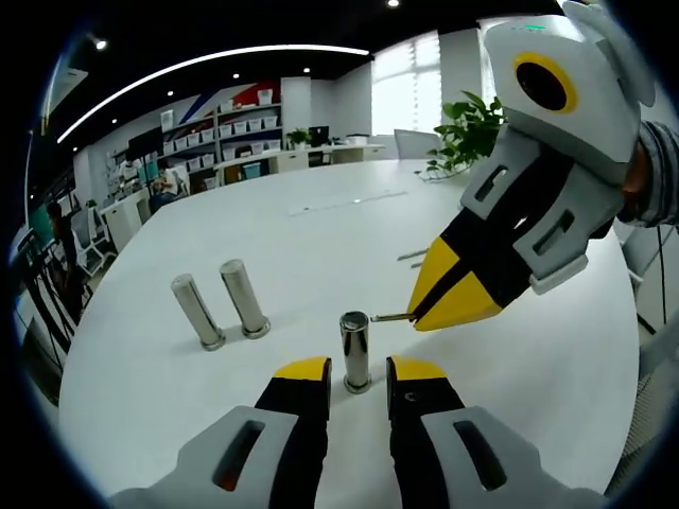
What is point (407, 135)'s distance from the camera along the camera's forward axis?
1.26 meters

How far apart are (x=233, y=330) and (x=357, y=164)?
100.1 centimetres

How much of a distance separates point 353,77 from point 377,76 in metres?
0.91

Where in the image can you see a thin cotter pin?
(392,316)

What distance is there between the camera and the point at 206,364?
0.450ft

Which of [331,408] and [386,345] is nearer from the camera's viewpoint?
[331,408]

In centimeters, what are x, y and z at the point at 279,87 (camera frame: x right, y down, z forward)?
(-176.3, -409.6, 398.2)

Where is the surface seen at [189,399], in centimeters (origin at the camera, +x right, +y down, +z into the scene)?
(-12.0, 10.2, 10.7)

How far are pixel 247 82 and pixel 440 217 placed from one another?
5862 millimetres

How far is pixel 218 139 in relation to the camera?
3626 millimetres

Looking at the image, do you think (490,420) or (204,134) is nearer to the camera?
(490,420)

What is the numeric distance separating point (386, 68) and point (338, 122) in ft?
6.86

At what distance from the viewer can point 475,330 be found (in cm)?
16.5

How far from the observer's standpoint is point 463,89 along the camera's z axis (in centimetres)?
194.2

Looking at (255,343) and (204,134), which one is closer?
(255,343)

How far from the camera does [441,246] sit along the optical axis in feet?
0.38

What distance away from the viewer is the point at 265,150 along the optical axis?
165.23 inches

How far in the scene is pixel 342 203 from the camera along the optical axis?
1.533 feet
